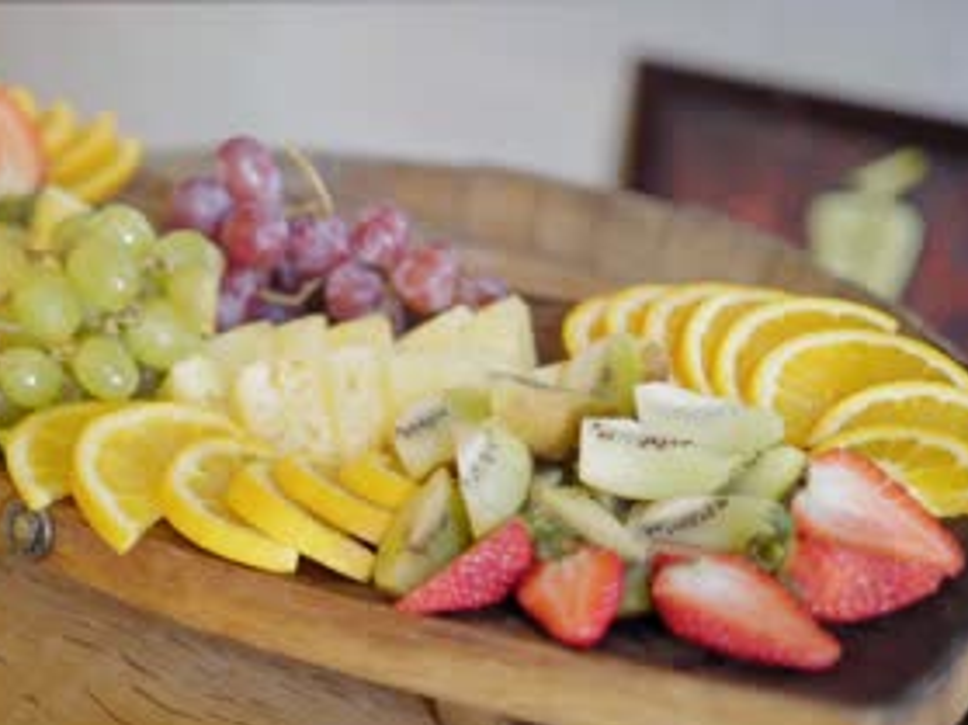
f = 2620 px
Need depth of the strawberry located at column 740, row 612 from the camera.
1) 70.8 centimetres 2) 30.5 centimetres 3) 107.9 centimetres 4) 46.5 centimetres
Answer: 1
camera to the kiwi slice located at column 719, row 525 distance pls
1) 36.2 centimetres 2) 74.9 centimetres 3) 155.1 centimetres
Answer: 2
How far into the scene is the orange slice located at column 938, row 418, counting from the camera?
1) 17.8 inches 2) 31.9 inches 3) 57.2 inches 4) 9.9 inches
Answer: 2
